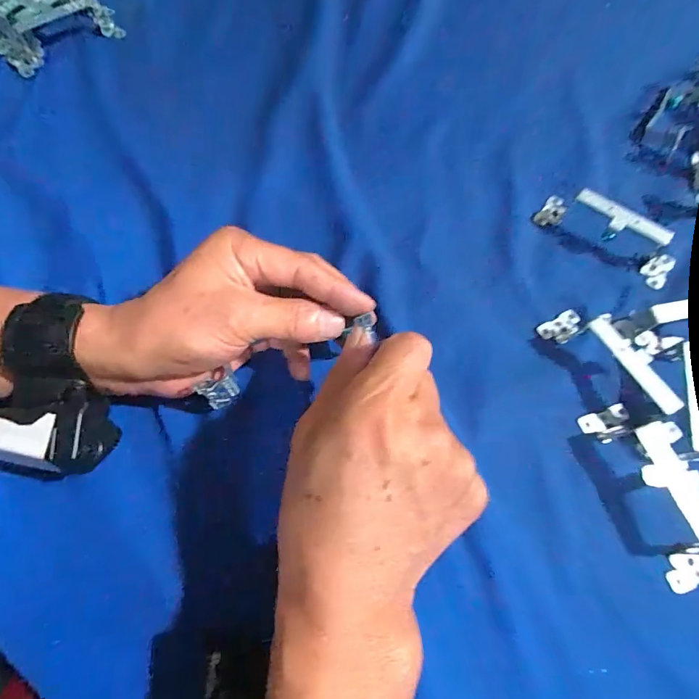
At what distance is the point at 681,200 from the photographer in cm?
35.4

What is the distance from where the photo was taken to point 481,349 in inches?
11.73

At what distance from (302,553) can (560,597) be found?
172 mm

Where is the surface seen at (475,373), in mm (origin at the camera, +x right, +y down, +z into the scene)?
(85, 16, 289)

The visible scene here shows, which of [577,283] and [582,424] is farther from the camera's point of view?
[577,283]

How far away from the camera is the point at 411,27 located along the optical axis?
55.2cm

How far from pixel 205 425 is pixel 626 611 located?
10.63 inches

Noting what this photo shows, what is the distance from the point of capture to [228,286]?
223 millimetres

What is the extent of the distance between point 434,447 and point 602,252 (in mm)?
259

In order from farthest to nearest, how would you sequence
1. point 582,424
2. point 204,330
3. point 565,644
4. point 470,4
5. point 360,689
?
1. point 470,4
2. point 582,424
3. point 565,644
4. point 204,330
5. point 360,689

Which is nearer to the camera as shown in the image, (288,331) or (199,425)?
(288,331)

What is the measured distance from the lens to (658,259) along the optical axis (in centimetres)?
32.7

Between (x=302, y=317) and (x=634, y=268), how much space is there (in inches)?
10.34

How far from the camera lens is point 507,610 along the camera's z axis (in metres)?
0.248

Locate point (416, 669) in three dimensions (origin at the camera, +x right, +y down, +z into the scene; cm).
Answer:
(2.7, 13.1, 17.5)

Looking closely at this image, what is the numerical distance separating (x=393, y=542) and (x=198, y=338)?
13.3 centimetres

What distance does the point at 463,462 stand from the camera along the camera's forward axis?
0.178 metres

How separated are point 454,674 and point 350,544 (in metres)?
0.145

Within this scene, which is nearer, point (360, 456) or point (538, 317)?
point (360, 456)

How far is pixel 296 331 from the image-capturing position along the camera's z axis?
236mm

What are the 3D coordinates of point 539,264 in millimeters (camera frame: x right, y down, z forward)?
(147, -66, 332)

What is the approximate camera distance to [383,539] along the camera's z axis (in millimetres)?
167

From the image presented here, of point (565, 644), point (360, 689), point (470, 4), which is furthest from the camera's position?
point (470, 4)
